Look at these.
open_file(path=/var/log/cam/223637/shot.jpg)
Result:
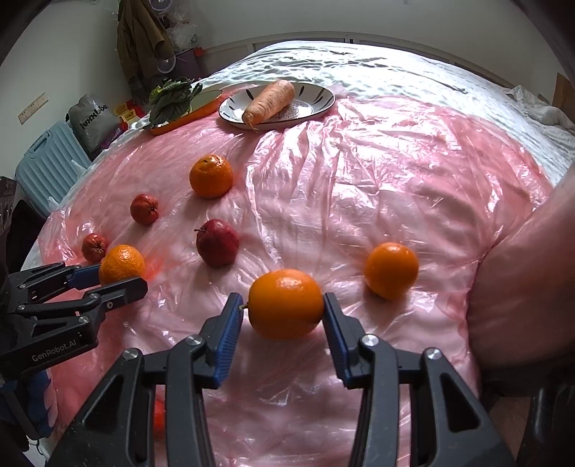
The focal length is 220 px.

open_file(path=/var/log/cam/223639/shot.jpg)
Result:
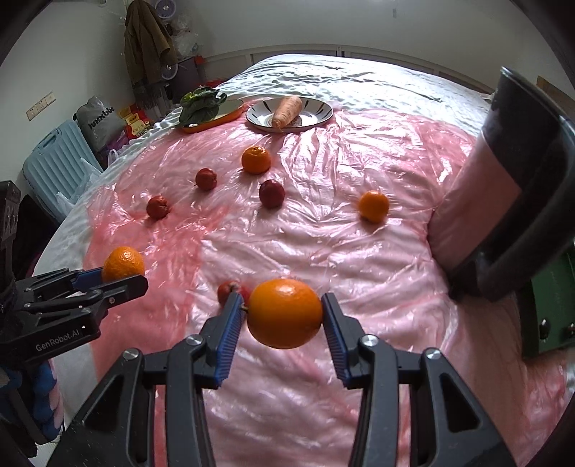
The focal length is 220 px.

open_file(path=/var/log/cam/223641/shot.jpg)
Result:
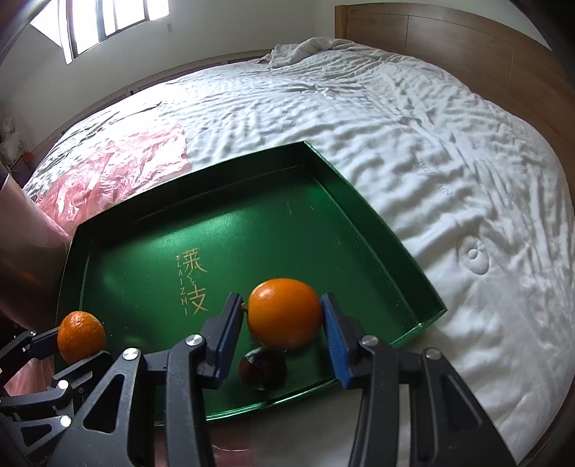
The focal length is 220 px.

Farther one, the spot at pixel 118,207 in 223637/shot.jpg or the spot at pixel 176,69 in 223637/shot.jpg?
The spot at pixel 176,69 in 223637/shot.jpg
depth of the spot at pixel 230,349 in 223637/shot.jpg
8.7 cm
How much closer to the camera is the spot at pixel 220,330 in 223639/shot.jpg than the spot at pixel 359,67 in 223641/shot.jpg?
49.0 cm
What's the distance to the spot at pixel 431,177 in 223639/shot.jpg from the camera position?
27.6 cm
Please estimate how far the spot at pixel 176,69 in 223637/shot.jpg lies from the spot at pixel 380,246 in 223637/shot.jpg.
212.5 cm
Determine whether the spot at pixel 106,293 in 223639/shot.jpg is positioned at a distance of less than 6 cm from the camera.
No
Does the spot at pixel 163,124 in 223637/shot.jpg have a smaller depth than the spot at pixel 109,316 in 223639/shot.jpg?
No
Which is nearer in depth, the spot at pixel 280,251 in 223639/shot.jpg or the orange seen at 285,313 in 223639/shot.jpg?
The orange seen at 285,313 in 223639/shot.jpg
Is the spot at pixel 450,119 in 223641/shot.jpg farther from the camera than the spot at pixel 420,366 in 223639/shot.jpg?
Yes
